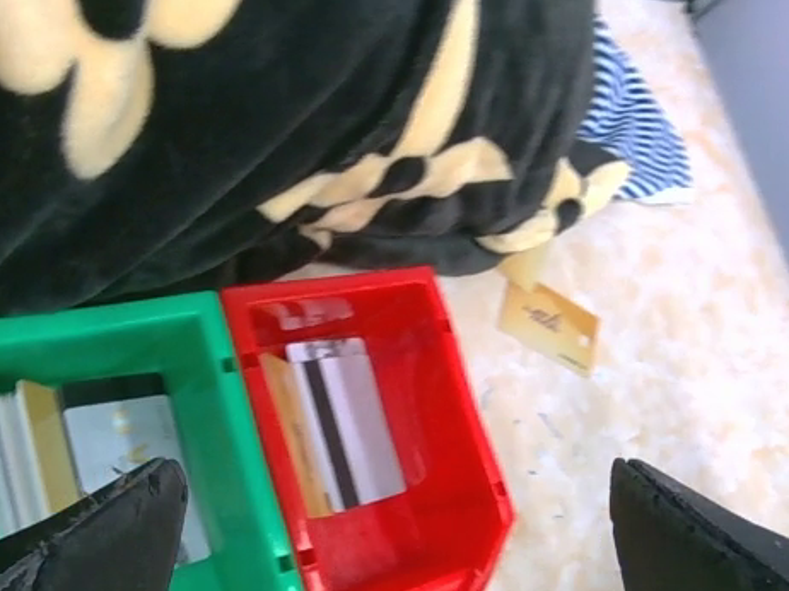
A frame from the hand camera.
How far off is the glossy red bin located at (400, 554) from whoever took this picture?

About 424 mm from the camera.

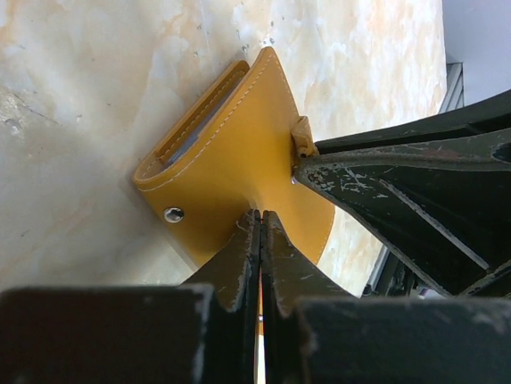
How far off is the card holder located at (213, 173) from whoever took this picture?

About 129 mm from the camera.

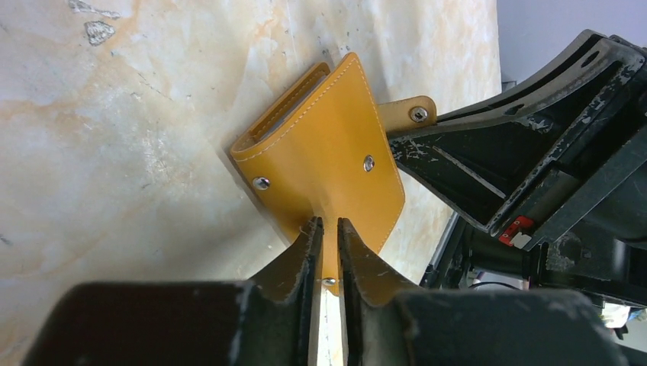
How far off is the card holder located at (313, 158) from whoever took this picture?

About 144 mm from the camera.

